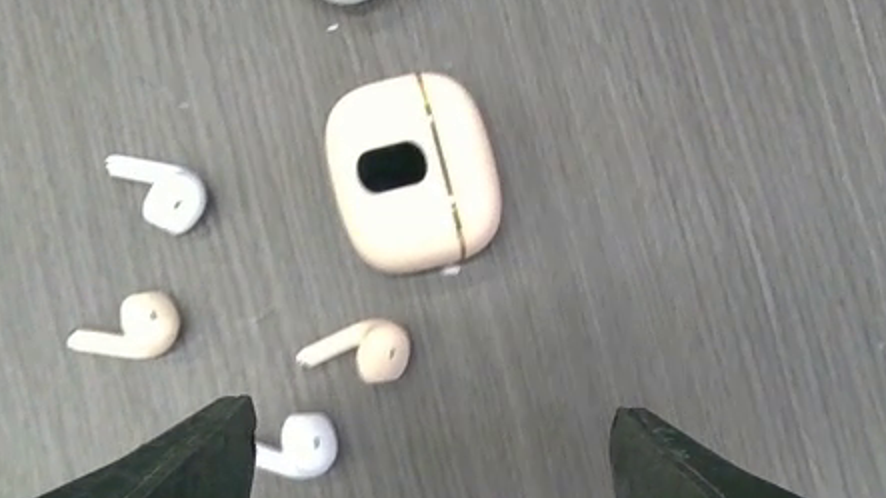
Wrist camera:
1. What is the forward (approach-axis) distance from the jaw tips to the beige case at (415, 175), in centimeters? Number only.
8.3
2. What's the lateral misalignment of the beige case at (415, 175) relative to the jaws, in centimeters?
left by 0.5
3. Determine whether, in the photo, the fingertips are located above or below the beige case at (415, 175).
below
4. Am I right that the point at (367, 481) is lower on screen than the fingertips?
yes
